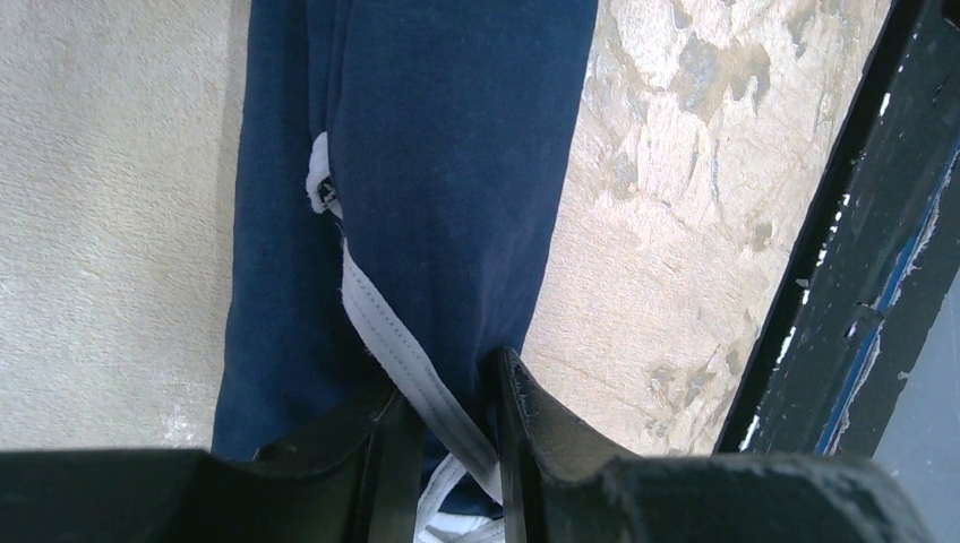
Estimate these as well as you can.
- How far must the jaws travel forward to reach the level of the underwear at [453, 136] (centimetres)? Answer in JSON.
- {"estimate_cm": 1.3}
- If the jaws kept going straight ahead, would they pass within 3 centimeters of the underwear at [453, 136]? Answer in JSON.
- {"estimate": false}
